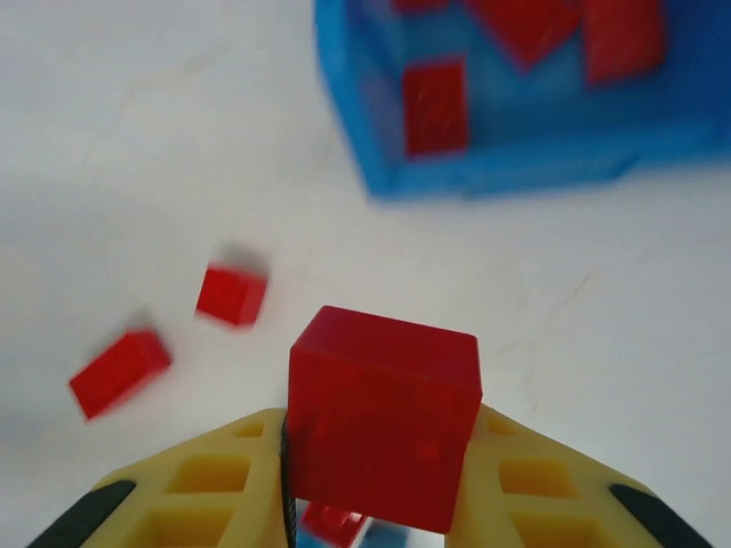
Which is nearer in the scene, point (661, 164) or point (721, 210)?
point (661, 164)

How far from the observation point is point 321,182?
275mm

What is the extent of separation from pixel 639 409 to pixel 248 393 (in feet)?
0.73

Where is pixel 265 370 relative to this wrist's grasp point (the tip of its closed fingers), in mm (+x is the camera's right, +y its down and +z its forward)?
(-63, 27, 189)

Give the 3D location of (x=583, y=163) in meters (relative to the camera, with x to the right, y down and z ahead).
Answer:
(0.091, -0.045, 0.184)

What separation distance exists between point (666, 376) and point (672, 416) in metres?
0.02

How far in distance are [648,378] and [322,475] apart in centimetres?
21.0

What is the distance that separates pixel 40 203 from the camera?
1.113ft

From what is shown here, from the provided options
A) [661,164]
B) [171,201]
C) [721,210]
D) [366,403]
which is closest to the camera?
[366,403]

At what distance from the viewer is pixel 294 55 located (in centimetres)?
28.2

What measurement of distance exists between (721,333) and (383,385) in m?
0.22

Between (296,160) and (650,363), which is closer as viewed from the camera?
(650,363)

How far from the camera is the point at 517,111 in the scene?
0.792 feet

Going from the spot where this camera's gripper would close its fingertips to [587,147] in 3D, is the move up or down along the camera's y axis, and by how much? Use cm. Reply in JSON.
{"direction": "up", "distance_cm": 8.6}

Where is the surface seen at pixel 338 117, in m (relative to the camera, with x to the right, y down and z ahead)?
(-0.010, -0.061, 0.173)

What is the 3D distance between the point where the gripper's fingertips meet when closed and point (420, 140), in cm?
17.6

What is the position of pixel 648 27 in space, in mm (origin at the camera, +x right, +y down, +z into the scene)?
(133, -115, 208)

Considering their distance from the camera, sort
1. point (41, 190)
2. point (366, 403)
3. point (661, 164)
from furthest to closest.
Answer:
point (41, 190), point (661, 164), point (366, 403)

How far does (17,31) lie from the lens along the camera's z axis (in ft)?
1.15

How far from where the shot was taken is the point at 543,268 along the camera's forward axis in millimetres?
239

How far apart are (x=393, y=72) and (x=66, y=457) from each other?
347mm

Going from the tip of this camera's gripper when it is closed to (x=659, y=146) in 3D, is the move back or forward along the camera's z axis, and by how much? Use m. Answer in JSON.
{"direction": "forward", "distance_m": 0.082}

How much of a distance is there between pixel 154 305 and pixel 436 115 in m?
0.22

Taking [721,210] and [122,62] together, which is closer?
[721,210]

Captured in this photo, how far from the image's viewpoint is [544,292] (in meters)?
0.24

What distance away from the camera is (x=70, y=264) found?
33.0 centimetres

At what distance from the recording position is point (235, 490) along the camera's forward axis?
0.07 m
